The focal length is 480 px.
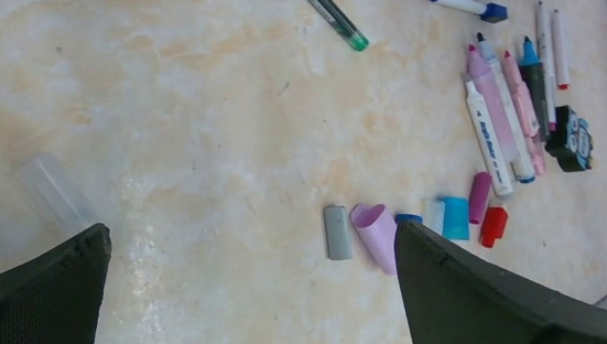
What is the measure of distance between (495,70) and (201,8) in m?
0.274

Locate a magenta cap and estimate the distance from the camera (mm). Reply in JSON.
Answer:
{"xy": [479, 196], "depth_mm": 385}

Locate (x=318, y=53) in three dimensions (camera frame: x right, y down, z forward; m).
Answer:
(0.009, -0.071, 0.288)

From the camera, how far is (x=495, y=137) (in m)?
0.403

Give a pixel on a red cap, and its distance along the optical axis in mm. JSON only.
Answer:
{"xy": [492, 226], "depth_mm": 393}

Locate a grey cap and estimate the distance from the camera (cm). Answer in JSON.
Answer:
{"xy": [338, 233], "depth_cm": 27.6}

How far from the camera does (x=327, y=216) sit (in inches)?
10.95

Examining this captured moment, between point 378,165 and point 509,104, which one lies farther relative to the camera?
point 509,104

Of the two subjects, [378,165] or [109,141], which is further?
[378,165]

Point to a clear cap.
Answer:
[54,195]

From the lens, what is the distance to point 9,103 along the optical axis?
171 mm

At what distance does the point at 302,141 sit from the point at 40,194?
143 mm

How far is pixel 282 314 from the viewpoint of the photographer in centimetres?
25.3

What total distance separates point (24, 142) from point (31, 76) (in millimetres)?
27

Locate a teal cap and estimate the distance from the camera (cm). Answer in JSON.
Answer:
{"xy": [453, 217], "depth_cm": 35.0}

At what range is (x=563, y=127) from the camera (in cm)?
49.1

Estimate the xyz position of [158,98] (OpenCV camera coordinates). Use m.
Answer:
(-0.067, -0.034, 0.214)

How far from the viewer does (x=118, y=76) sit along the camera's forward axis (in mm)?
202

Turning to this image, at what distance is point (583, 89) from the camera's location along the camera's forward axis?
579mm

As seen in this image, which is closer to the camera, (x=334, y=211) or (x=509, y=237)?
(x=334, y=211)

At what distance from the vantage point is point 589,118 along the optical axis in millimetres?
585

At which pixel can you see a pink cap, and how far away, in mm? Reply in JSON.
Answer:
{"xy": [376, 235], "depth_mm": 285}

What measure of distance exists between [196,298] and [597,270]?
0.508 metres
